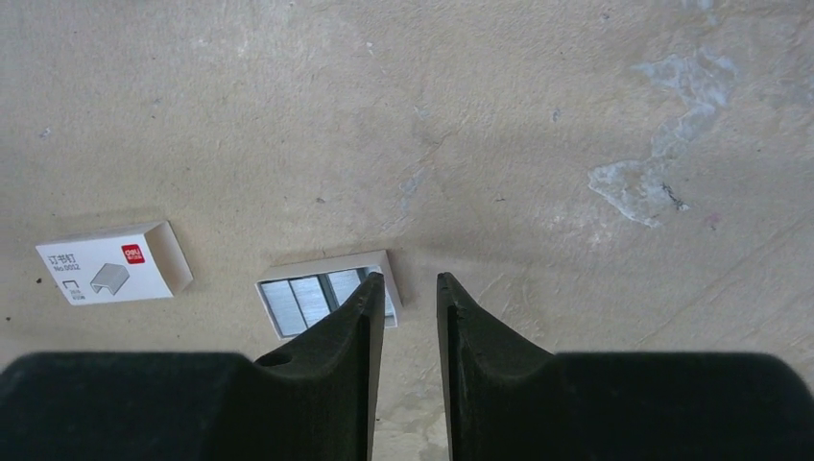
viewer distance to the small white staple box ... 6.8 inches.
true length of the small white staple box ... 2.2 inches.
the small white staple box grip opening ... 1.3 inches.
